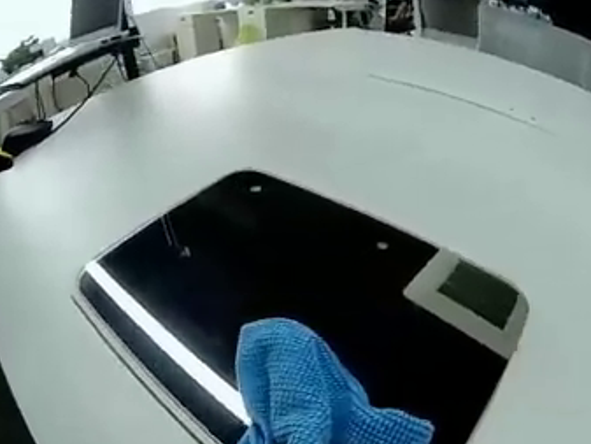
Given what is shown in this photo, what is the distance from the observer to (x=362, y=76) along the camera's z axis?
0.563m

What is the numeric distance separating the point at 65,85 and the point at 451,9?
9.327ft

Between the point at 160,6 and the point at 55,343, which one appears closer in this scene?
the point at 55,343

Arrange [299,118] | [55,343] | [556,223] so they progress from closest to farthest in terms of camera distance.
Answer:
[55,343], [556,223], [299,118]

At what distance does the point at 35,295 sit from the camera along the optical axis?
0.203 metres

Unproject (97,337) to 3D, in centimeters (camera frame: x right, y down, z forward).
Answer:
(-10.8, 5.8, 17.2)

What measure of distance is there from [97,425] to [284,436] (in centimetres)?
9.6

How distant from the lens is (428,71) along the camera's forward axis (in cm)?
61.4

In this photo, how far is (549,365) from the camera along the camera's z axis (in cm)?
14.1

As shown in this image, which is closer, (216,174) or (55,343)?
(55,343)

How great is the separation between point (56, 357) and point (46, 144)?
0.435 meters

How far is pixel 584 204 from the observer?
0.263m

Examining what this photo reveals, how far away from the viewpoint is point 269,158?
1.046ft

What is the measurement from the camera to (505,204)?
0.838 feet

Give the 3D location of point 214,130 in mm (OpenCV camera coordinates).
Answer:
(-85, -101, 387)

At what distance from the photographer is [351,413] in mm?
108

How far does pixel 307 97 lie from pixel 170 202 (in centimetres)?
26.4

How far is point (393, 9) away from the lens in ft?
12.662

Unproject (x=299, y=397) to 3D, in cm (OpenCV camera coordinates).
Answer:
(0.1, 5.6, 11.0)

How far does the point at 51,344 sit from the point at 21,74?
2.807ft

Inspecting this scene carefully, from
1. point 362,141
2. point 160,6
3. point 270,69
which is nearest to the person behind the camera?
point 362,141

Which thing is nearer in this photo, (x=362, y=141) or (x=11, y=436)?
(x=11, y=436)

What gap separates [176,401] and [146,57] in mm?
5100
